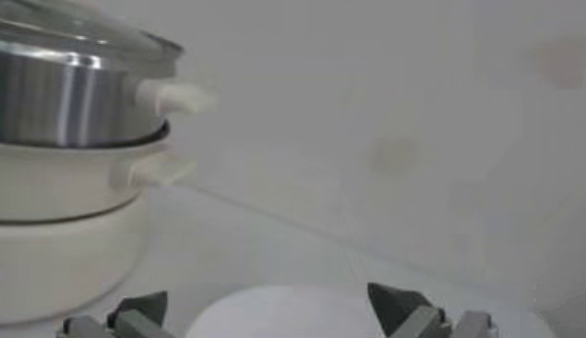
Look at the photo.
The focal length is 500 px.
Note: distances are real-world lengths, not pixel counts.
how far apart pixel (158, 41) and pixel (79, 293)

Roughly 26.0 centimetres.

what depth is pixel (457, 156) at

It's 67.8 centimetres away.

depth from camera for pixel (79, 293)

Close to 38.0 centimetres.

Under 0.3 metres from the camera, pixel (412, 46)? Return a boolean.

false

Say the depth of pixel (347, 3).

Somewhere near 66.1 centimetres.

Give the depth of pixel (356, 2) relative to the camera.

65.8 centimetres from the camera.

